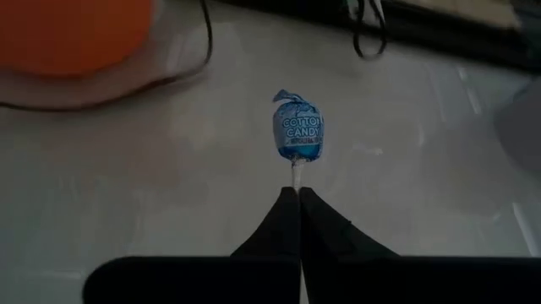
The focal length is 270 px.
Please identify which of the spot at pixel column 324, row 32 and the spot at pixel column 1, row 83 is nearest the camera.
the spot at pixel column 1, row 83
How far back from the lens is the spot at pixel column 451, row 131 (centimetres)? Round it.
29 centimeters
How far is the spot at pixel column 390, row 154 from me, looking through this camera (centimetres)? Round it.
26 centimeters
